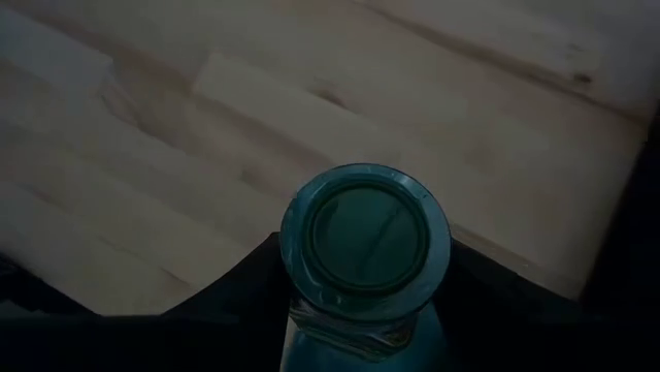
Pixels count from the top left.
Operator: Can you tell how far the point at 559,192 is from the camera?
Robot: From the look of it, the point at 559,192 is 26.1 cm from the camera.
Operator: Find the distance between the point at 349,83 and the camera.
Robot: The point at 349,83 has a depth from the camera of 28.4 cm.
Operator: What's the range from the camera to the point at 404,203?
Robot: The camera is separated from the point at 404,203 by 8.5 cm.
